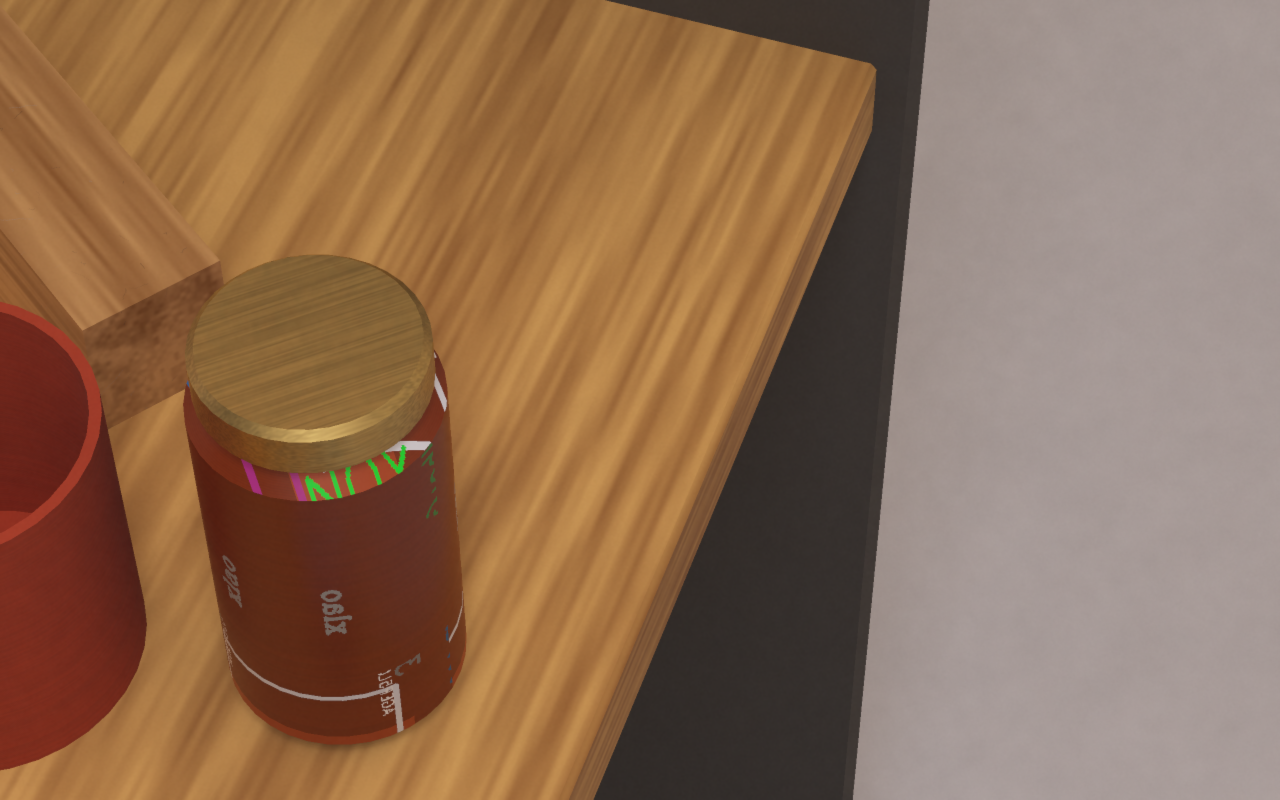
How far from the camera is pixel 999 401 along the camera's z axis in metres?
1.731

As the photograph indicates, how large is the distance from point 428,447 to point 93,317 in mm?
148

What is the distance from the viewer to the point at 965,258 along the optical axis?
5.903ft

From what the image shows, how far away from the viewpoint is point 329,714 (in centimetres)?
76.6

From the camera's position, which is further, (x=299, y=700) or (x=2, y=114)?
(x=2, y=114)

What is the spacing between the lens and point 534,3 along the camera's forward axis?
956mm

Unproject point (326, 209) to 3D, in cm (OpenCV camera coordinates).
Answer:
(-9.1, -5.5, 90.1)

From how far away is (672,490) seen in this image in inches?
32.89

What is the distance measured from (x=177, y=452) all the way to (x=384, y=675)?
11.9cm

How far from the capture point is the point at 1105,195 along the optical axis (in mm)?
1831

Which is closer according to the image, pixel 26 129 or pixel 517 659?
pixel 517 659

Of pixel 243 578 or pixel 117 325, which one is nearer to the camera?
pixel 243 578

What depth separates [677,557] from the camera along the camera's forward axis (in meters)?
0.832

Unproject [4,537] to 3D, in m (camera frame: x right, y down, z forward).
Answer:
(-0.147, 0.032, 0.717)

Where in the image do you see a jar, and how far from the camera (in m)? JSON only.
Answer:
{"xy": [327, 496], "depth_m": 0.700}

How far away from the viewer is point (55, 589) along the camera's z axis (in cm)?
74.0

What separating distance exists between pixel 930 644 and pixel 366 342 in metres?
0.958

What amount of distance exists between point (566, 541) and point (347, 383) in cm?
14.3
